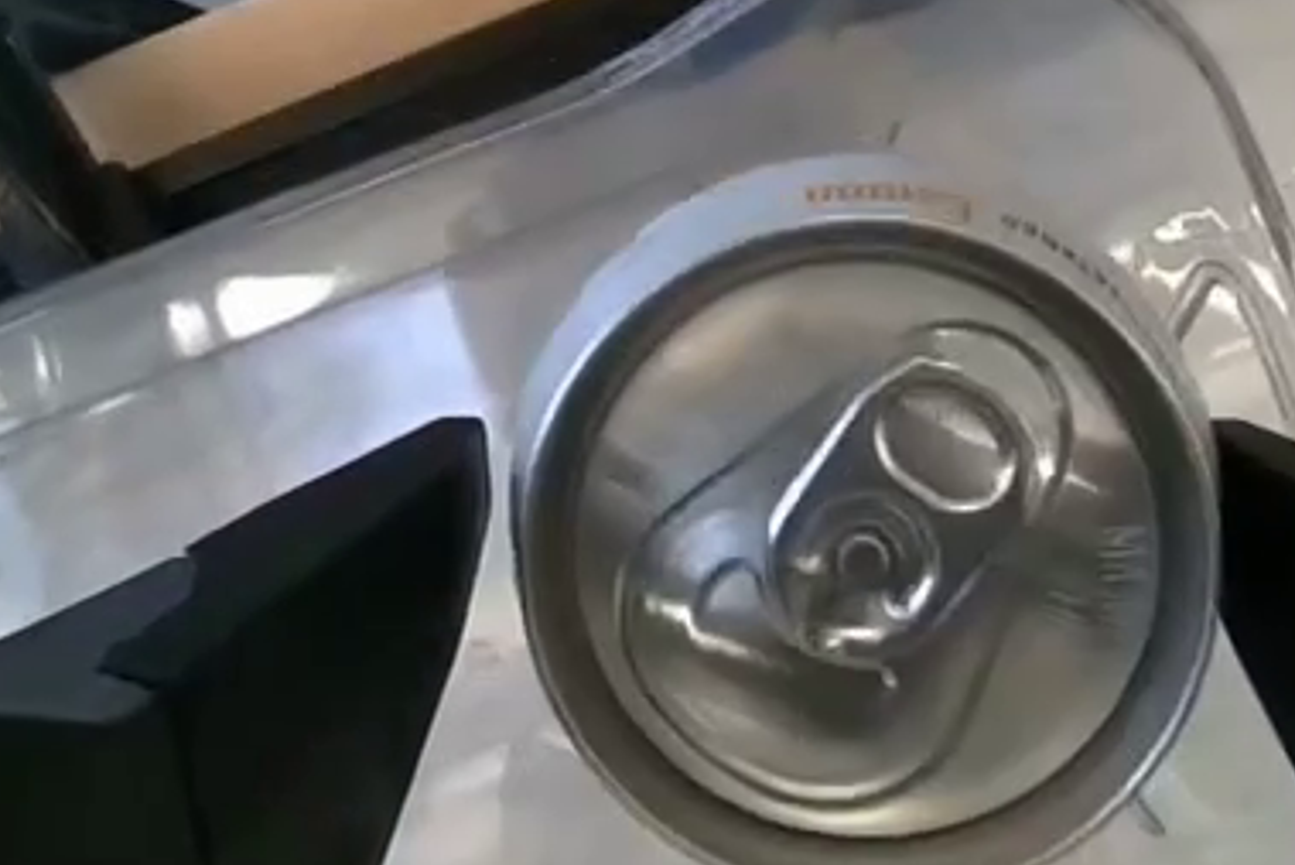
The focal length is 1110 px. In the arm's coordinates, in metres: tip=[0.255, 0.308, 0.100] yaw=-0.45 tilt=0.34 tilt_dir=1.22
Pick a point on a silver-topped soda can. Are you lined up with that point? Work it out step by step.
Silver-topped soda can: at (869, 524)
Spot straight below the gripper: (855, 473)
Gap right in the picture ≈ 0.000 m
Gap up in the picture ≈ -0.001 m
Picture right, in the arm's axes = (cos(yaw), sin(yaw)) = (cos(-0.45), sin(-0.45)) = (0.900, -0.435)
Picture up, in the arm's axes = (-sin(yaw), cos(yaw)) = (0.435, 0.900)
Move = gap right * picture right + gap up * picture up = 0.000 * (0.900, -0.435) + (-0.001) * (0.435, 0.900) = (0.000, -0.001) m
Target = tip + move = (0.255, 0.308) + (0.000, -0.001) = (0.255, 0.307) m
Length of the move = sqrt(0.000^2 + (-0.001)^2) = 0.001 m
Lined up (within 0.02 m)? 0.001 < 0.02, so yes
